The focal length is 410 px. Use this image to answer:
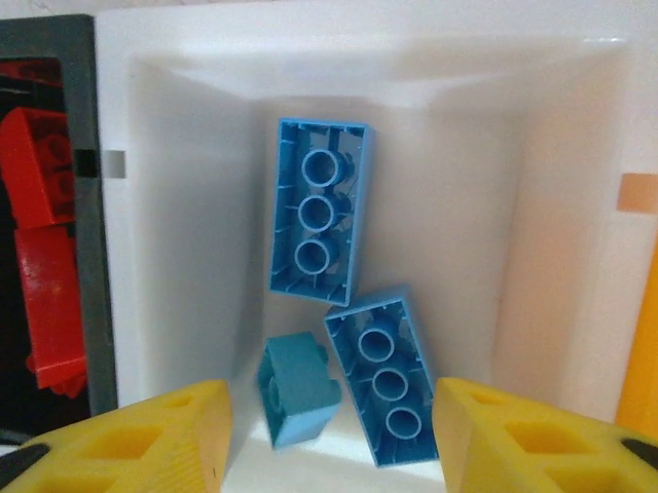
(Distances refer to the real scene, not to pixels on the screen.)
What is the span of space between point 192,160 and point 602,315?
0.354 ft

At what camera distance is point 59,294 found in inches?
6.89

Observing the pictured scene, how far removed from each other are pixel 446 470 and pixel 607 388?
3.7 cm

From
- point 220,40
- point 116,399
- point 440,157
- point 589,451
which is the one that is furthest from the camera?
point 440,157

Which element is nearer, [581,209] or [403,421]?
[581,209]

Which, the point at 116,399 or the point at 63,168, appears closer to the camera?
the point at 116,399

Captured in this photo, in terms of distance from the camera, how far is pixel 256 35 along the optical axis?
8.4 cm

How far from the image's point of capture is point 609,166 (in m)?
0.08

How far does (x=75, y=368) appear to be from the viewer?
180 mm

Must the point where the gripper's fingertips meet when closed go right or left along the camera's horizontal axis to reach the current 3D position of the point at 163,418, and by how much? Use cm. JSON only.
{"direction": "left", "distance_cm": 3.0}

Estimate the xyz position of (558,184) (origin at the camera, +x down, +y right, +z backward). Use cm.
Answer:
(-1.7, 6.3, -10.8)

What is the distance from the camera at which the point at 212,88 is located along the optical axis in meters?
0.12

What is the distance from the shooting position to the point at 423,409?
14.8cm

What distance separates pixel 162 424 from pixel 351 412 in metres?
0.12

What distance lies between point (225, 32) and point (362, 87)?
0.205ft

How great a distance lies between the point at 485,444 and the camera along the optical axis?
0.209 feet

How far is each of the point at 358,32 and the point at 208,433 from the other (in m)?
0.08

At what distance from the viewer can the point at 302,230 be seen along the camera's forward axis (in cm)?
15.4

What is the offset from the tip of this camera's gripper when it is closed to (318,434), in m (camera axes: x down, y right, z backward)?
(0.038, -0.004, -0.064)

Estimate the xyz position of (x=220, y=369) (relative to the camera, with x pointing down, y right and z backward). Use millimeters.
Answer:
(44, -38, -147)

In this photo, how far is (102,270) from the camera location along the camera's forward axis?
0.11 meters

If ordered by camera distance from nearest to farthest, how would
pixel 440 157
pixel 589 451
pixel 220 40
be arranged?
pixel 589 451
pixel 220 40
pixel 440 157

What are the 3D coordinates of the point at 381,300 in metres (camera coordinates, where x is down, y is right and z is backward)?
(0.019, 0.021, -0.145)

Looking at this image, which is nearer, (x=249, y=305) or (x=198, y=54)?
(x=198, y=54)

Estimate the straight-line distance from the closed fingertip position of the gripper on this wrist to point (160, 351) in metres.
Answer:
0.05

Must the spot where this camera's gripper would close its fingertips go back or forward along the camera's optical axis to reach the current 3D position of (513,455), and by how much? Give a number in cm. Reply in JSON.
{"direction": "back", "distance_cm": 3.4}

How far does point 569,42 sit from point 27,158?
0.608 ft
